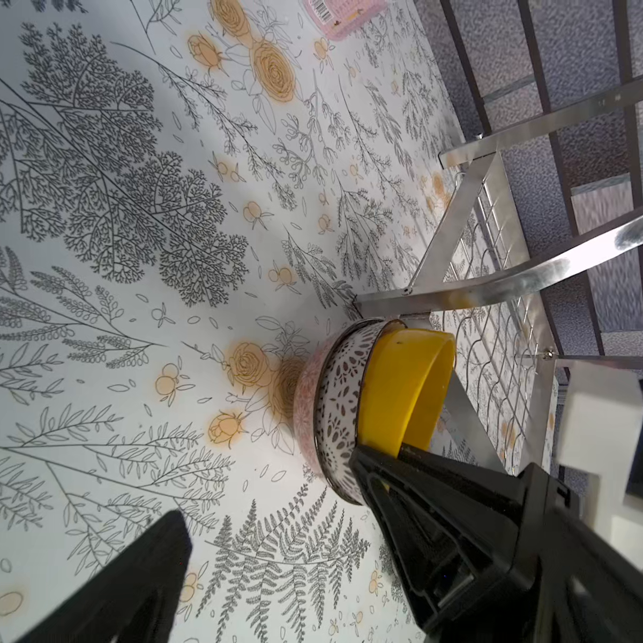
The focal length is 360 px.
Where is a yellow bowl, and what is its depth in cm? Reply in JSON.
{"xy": [407, 376], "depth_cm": 18.9}
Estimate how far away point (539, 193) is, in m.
0.61
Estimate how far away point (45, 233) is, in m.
0.16
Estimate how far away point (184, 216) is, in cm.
21.2
